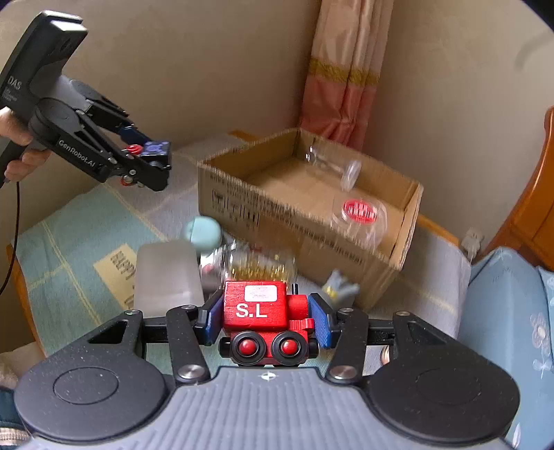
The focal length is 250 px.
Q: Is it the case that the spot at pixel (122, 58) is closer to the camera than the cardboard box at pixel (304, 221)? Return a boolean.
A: false
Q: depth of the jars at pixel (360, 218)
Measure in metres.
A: 0.295 m
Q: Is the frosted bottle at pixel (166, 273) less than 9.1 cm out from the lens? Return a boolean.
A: false
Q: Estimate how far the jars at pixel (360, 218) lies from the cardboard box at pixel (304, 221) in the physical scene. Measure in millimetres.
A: 89 mm
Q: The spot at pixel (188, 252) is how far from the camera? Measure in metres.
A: 0.242 m
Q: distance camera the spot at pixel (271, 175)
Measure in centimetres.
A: 41.8 cm
